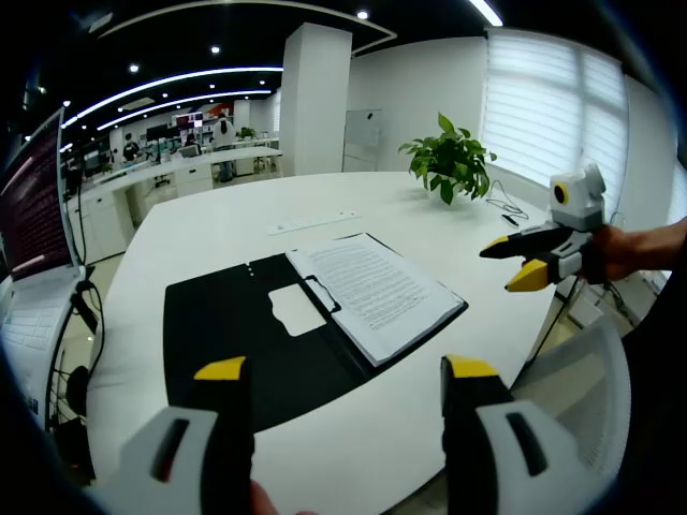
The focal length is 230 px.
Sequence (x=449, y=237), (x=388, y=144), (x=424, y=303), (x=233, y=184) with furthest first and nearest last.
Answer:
(x=233, y=184)
(x=388, y=144)
(x=449, y=237)
(x=424, y=303)

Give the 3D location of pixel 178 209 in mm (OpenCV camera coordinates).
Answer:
(-658, -188, 699)

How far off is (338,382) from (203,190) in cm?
232.8

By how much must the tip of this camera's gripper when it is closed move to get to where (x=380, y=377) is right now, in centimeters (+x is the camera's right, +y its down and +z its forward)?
(4.0, 9.1, 13.7)

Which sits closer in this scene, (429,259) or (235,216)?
(429,259)

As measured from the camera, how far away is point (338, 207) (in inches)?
29.16

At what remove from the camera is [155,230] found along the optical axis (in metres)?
0.547

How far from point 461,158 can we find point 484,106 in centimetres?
187.7

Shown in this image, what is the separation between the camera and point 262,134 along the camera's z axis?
528.2cm

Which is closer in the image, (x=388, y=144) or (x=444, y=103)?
(x=444, y=103)

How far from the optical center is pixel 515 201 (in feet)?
4.286

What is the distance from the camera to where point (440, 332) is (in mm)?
319

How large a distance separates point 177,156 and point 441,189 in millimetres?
3420

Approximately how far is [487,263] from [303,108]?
273.9 cm

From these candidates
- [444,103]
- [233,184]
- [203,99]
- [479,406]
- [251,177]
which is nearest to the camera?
[479,406]

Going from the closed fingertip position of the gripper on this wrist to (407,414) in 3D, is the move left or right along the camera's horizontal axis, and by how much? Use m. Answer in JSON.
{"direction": "right", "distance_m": 0.067}

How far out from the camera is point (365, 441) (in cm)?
18.0

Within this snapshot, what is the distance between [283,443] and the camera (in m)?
0.170

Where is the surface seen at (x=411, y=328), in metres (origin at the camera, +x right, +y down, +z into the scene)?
(0.095, 0.103, 0.306)

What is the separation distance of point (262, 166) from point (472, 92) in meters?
4.555

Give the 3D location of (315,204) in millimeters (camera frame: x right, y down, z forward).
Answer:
(-106, -182, 757)

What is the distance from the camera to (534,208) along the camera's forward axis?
125.1cm

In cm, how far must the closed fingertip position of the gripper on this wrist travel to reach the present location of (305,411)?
15.4

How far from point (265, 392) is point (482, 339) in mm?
327

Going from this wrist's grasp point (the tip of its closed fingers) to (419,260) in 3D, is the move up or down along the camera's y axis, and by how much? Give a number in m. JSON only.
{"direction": "up", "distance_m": 0.052}

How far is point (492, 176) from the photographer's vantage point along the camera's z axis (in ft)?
6.412

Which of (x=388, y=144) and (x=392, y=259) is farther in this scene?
(x=388, y=144)
